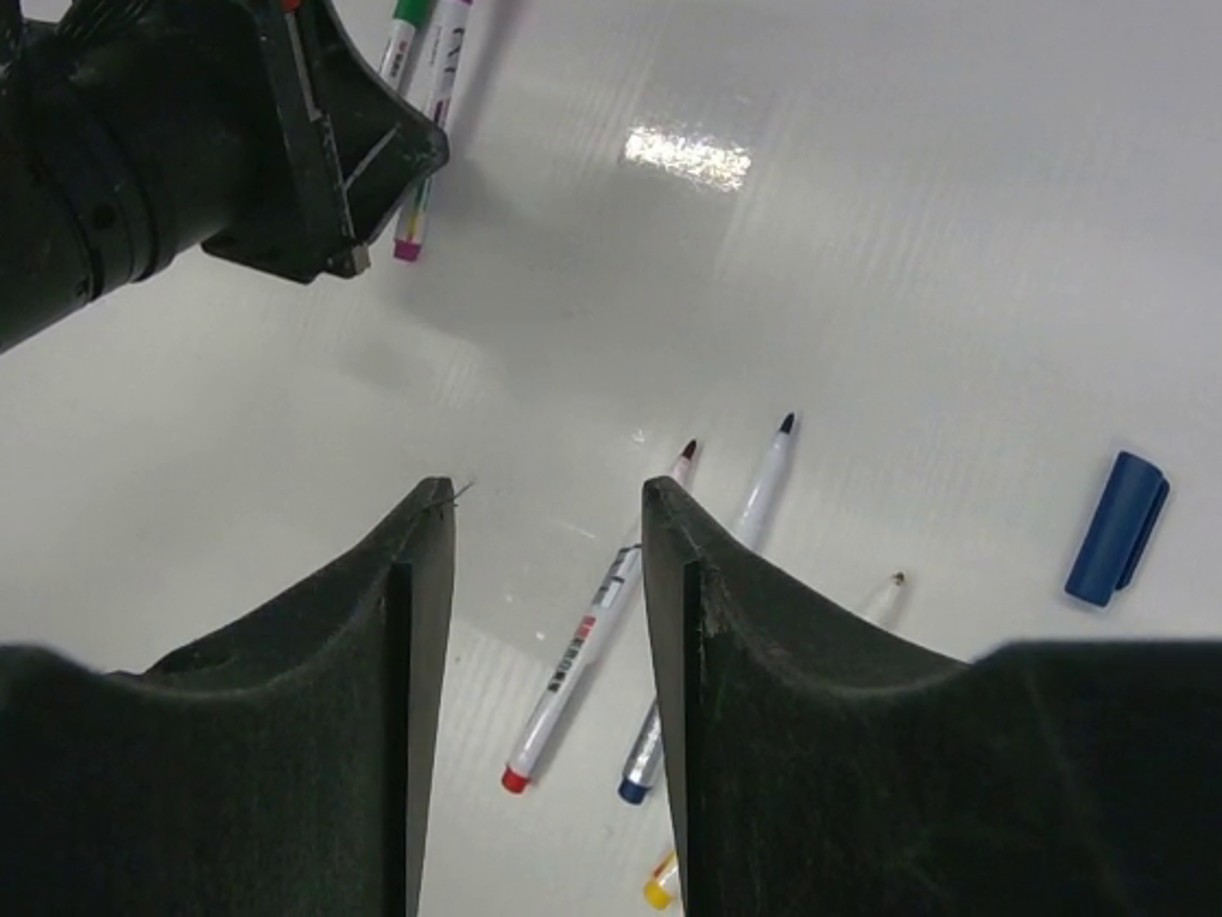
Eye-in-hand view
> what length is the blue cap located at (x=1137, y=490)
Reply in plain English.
4.0cm or so.
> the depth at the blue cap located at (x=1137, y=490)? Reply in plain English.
The blue cap located at (x=1137, y=490) sits about 22.6cm away.
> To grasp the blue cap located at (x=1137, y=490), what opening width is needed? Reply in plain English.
I'd say 1.5cm.
